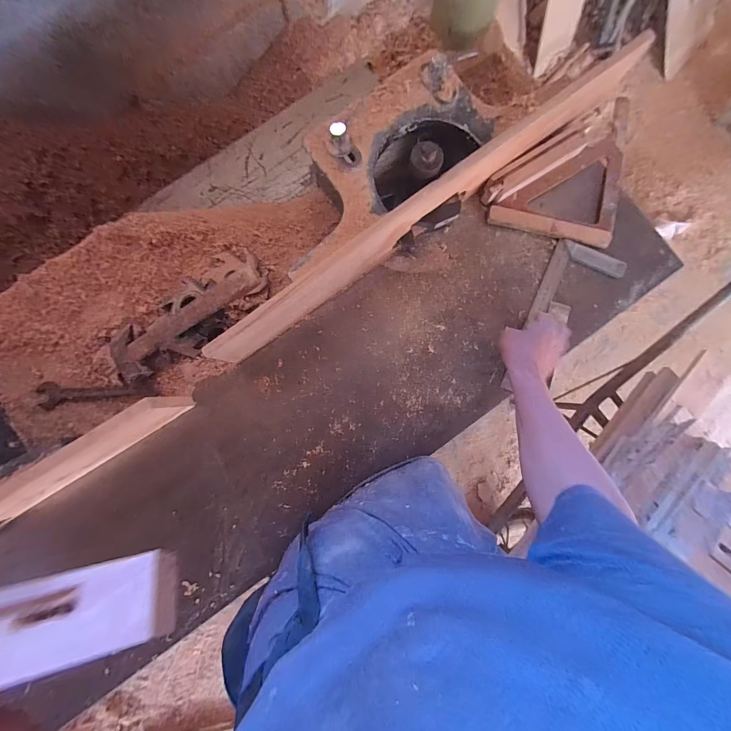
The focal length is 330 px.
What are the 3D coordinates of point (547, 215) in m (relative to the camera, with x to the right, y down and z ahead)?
(0.335, -0.276, 0.602)

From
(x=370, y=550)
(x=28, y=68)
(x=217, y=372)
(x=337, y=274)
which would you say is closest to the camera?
(x=370, y=550)

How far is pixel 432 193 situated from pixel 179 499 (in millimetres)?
665

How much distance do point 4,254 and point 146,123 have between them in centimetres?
57.2

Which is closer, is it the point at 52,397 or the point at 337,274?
the point at 337,274

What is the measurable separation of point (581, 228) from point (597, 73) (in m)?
0.22

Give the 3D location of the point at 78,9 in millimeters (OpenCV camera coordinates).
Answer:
(-675, -836, 766)

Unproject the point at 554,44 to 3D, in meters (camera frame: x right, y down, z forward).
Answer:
(0.786, -1.335, 1.358)

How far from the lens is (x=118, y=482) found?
580 mm

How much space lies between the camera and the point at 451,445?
4.604 feet

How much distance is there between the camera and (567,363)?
4.724 feet

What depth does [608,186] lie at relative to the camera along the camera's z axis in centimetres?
62.1

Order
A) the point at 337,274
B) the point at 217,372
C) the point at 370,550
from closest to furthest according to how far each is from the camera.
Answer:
the point at 370,550 < the point at 337,274 < the point at 217,372

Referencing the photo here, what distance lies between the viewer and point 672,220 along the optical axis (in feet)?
4.61

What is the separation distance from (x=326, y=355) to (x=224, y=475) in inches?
11.00

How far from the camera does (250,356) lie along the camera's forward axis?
585mm

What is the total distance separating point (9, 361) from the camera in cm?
59.8

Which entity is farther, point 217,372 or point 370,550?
point 217,372

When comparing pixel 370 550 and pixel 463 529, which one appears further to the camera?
pixel 463 529

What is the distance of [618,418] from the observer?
3.044 feet

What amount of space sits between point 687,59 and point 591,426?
1.68 m

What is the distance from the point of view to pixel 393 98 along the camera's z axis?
1.637 feet

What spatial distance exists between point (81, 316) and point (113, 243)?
5.74 inches
